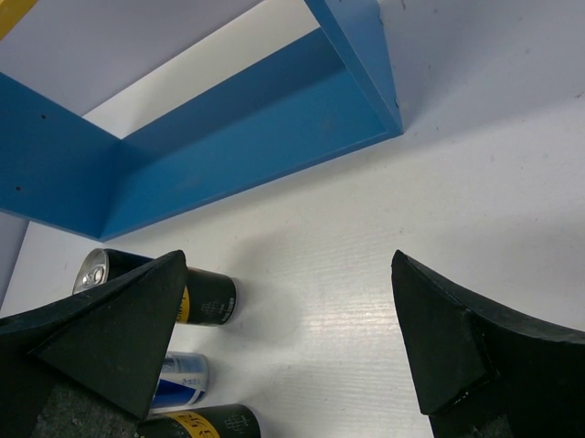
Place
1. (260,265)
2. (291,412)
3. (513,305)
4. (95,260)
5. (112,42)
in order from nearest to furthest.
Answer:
(513,305) → (95,260) → (291,412) → (260,265) → (112,42)

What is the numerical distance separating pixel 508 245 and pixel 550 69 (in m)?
0.158

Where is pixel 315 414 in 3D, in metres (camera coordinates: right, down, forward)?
(0.014, 0.168, 0.303)

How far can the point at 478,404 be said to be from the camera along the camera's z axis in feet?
0.246

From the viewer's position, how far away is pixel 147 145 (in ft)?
1.971

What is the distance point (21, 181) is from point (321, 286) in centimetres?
45.6

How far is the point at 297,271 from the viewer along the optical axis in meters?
0.364

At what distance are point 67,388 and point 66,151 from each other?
23.73 inches

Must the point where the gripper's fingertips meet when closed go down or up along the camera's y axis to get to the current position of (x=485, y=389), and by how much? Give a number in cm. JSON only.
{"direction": "down", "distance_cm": 1.7}

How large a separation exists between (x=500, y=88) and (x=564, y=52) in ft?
0.173

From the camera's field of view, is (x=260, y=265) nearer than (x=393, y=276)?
No

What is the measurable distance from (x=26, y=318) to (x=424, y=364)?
105mm

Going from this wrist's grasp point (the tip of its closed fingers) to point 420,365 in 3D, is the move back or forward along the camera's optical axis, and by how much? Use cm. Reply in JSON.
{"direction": "back", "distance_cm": 3.7}

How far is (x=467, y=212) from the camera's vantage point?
29.5cm

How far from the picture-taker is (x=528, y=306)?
25.0cm

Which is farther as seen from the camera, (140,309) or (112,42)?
(112,42)

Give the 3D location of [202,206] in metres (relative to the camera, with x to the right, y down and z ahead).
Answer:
(-0.130, -0.014, 0.481)

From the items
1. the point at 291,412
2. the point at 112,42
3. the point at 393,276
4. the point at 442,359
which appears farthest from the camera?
the point at 112,42

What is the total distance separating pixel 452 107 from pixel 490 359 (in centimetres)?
31.4

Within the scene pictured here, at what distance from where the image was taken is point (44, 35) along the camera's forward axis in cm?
64.9

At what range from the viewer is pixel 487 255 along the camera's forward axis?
276 mm

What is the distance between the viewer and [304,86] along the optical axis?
1.443 feet

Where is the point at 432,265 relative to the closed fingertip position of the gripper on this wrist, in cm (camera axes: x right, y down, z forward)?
(11.5, 2.1, 14.6)

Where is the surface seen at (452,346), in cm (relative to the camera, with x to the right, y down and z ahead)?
(3.8, 3.2, 8.8)

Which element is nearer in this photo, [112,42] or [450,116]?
[450,116]

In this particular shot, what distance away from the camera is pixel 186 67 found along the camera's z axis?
2.105 feet

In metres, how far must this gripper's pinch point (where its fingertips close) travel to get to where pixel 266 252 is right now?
0.248
